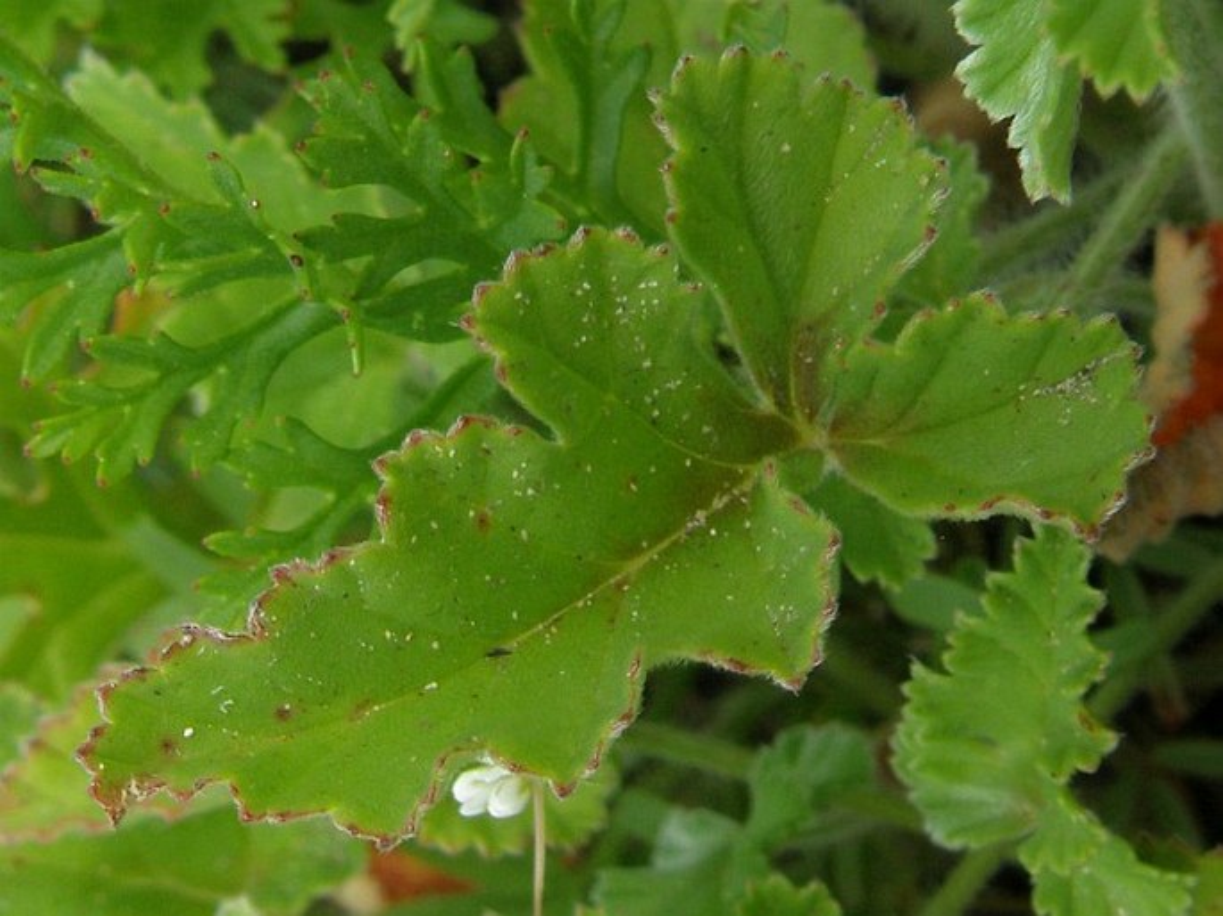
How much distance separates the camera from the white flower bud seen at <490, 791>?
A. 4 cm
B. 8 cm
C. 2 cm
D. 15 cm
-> D
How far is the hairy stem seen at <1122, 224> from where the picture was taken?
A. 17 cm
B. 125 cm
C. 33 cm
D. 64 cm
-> A
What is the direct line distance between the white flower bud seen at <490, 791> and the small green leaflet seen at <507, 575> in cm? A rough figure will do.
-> 2 cm.
